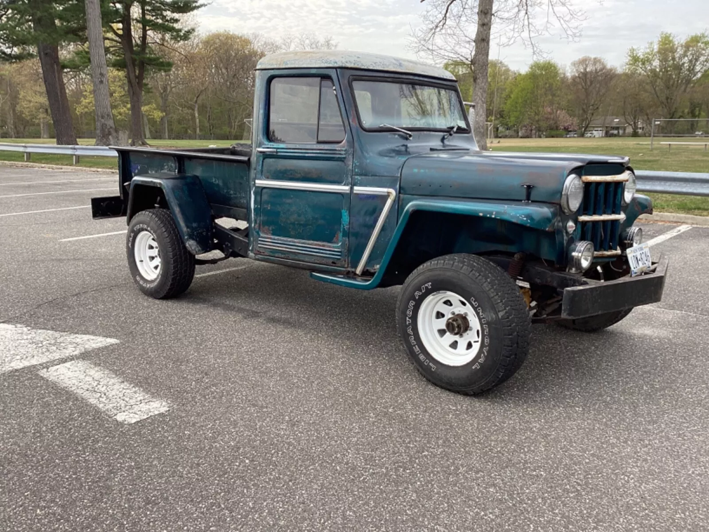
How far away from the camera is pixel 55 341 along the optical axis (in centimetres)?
398

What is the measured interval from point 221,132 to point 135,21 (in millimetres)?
36209

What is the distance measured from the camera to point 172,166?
16.8 ft

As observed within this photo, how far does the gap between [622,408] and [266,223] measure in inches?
106

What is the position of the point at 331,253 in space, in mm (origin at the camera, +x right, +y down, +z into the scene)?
(-160, -89, 4047)

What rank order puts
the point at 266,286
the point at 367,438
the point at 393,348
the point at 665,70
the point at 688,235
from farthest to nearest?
the point at 665,70, the point at 688,235, the point at 266,286, the point at 393,348, the point at 367,438

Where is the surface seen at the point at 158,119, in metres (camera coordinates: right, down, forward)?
(-19.67, -14.68, 57.97)

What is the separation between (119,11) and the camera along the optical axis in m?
24.1

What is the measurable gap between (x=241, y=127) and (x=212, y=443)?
5322cm

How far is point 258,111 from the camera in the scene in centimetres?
431

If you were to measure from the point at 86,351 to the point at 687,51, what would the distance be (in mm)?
76131

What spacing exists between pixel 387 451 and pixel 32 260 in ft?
17.0

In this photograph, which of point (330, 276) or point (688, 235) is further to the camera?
point (688, 235)

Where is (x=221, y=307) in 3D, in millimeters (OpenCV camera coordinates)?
(-1114, 344, 4840)

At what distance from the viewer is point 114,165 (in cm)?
1803

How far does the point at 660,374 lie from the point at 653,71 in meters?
73.6

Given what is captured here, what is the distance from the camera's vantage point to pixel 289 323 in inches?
176

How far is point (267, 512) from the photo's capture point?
2250 mm

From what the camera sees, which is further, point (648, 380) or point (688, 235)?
point (688, 235)

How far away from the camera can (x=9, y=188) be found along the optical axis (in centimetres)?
1290

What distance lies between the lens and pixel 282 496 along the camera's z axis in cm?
235

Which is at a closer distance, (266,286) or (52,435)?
(52,435)

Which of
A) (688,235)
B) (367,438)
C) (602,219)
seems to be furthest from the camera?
(688,235)
